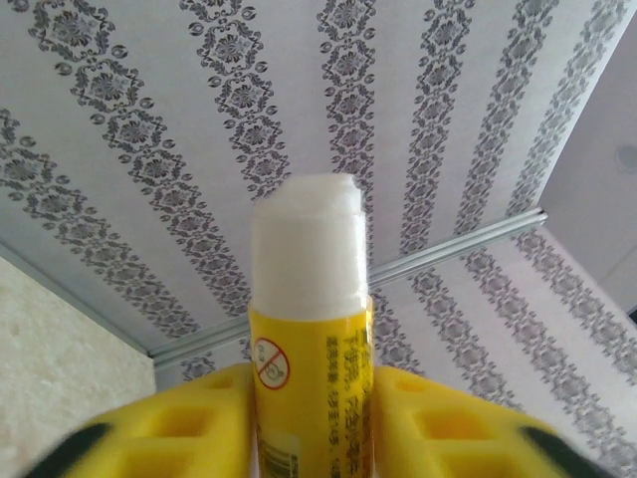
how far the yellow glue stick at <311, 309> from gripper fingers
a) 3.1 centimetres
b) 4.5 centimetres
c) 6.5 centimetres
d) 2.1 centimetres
a)
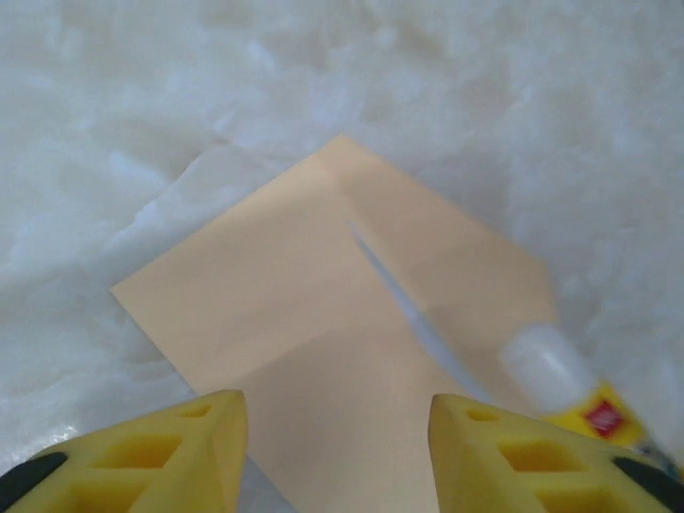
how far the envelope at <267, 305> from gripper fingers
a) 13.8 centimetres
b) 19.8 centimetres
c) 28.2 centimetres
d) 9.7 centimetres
d)
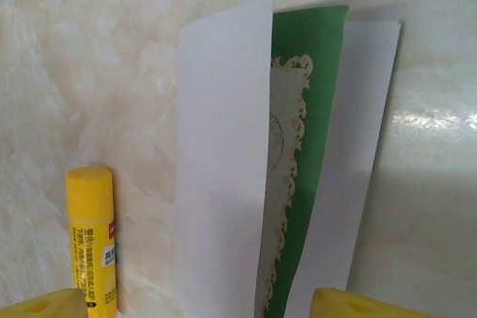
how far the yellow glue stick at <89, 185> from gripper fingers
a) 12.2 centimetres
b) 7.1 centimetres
a)
